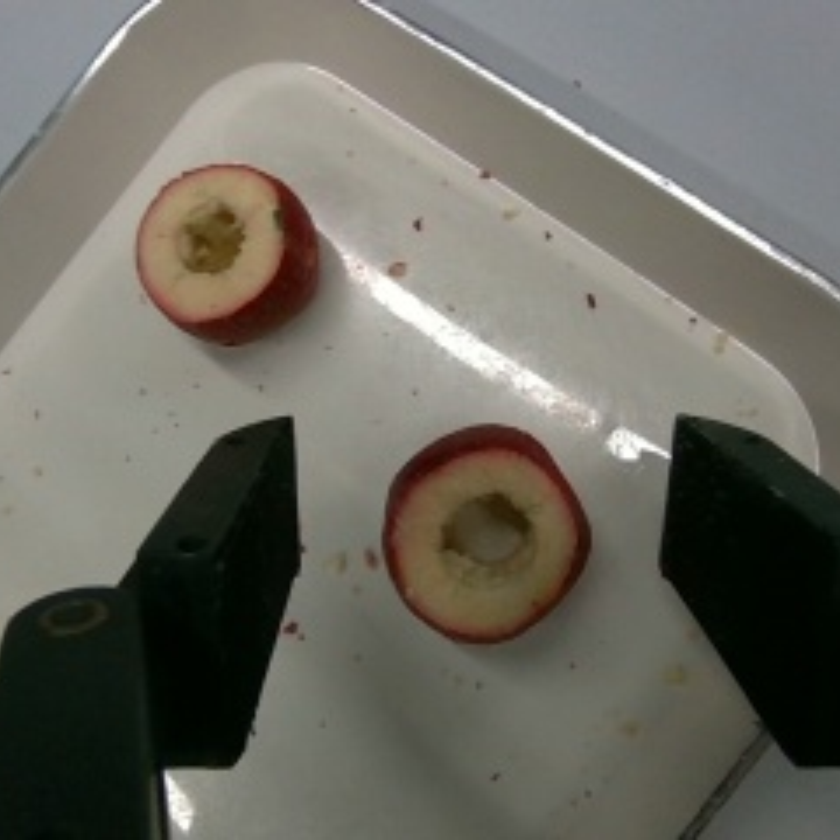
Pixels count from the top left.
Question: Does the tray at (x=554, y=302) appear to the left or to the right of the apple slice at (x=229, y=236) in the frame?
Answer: Right

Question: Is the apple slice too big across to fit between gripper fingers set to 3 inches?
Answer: No

